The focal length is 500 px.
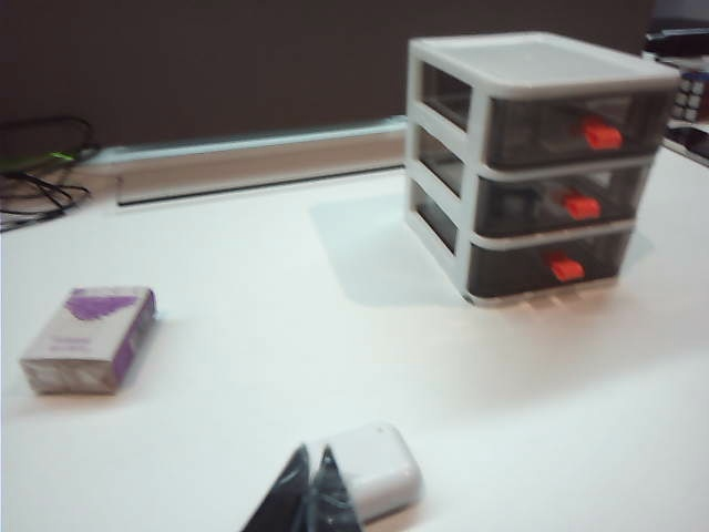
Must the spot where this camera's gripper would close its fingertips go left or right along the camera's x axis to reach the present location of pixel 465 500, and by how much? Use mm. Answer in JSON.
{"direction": "right", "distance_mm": 57}

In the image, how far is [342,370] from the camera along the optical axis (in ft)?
1.032

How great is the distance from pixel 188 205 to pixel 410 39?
0.358 metres

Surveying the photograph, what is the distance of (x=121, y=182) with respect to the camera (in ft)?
1.895

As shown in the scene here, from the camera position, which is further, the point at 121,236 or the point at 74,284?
the point at 121,236

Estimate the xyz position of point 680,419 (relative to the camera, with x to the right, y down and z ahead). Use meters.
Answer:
(0.175, 0.084, 0.279)

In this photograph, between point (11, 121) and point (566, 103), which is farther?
point (11, 121)

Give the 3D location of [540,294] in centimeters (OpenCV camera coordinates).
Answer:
(13.1, 2.0, 37.5)

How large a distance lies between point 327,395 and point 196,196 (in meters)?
0.329

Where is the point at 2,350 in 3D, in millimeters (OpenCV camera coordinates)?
(-239, 55, 334)

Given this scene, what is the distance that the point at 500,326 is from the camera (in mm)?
350

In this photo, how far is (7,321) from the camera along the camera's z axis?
36.0 cm

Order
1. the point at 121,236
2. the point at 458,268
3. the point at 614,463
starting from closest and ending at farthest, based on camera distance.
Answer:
the point at 614,463 → the point at 458,268 → the point at 121,236

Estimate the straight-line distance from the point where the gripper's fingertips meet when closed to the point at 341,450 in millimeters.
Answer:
149

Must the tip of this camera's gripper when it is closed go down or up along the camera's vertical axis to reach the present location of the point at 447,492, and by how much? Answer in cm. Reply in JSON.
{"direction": "down", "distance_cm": 7.0}

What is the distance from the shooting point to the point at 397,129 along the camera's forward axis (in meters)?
0.731

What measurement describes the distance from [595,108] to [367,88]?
0.414 metres

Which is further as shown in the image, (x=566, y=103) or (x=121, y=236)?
(x=121, y=236)

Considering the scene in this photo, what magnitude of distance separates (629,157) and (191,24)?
483 millimetres

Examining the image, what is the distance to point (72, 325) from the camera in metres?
0.310

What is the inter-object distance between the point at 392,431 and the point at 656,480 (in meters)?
0.131

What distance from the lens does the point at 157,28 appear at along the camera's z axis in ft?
1.842

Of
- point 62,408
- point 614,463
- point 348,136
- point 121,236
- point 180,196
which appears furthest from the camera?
point 348,136

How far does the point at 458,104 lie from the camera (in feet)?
1.183

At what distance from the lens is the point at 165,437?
0.273 metres

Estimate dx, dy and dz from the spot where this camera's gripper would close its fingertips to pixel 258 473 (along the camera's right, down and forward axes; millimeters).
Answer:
(-44, 66, 158)

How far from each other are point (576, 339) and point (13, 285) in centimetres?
42.6
